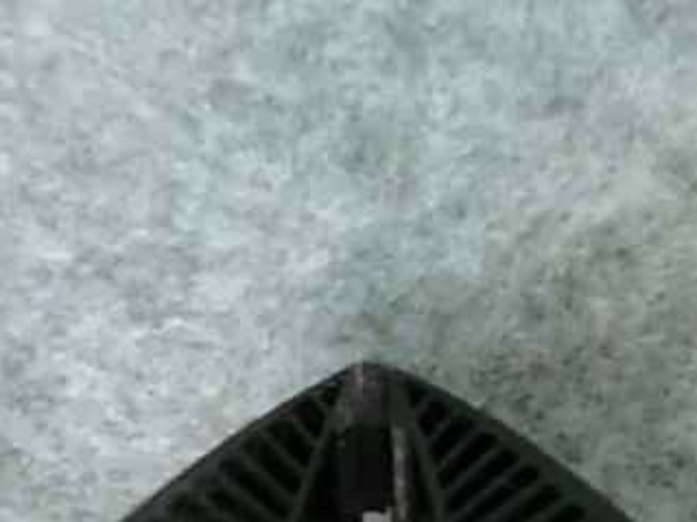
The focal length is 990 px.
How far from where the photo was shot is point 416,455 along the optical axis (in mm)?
103

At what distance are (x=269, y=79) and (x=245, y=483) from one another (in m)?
0.04

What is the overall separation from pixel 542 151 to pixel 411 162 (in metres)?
0.01

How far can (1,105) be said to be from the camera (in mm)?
108

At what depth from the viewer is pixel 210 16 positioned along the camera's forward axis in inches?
4.09

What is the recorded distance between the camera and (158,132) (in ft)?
0.35

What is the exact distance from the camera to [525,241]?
0.11 m

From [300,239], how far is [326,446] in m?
0.02

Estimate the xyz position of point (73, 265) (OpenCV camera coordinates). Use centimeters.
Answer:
(-3.1, 0.0, 11.4)

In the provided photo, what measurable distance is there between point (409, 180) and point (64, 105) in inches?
1.48

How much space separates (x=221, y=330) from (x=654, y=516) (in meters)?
0.06

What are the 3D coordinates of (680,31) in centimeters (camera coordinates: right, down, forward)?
(3.5, -2.4, 10.3)

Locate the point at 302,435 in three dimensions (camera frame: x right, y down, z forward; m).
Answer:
(-0.005, 0.019, 0.109)

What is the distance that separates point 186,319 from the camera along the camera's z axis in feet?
0.38

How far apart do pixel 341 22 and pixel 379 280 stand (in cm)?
2.9

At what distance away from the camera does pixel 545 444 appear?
121mm

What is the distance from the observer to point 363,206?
0.361 feet

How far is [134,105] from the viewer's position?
0.11 metres
